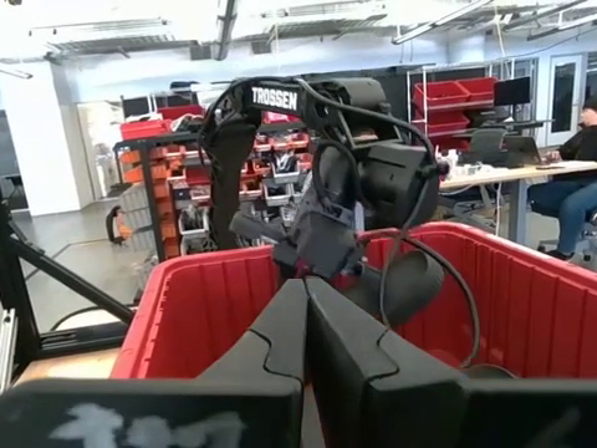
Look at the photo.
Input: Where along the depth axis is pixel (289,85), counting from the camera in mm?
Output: 460 mm
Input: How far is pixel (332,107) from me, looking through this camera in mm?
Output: 407 mm
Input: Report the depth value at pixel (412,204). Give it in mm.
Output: 389 mm
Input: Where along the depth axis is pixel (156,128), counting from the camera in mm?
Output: 2458 mm
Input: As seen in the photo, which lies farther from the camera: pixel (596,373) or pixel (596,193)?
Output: pixel (596,193)
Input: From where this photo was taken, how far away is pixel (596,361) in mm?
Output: 346 mm
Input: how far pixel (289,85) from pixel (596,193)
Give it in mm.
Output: 2961 mm
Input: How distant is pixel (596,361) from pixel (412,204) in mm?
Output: 192 mm
